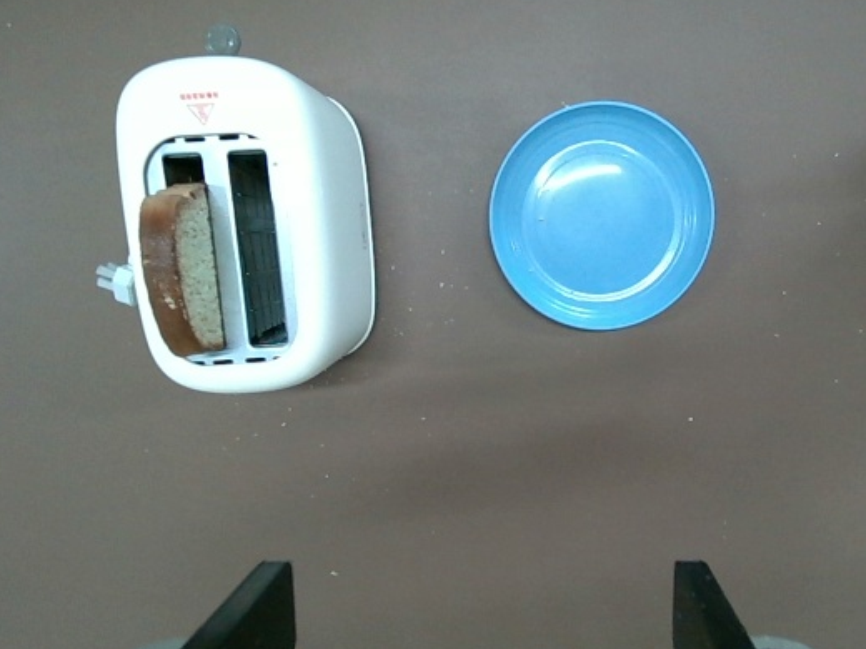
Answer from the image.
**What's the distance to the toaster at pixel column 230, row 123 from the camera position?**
40.9 cm

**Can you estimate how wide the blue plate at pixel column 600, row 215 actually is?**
19.7 cm

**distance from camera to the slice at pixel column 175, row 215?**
37.1 cm

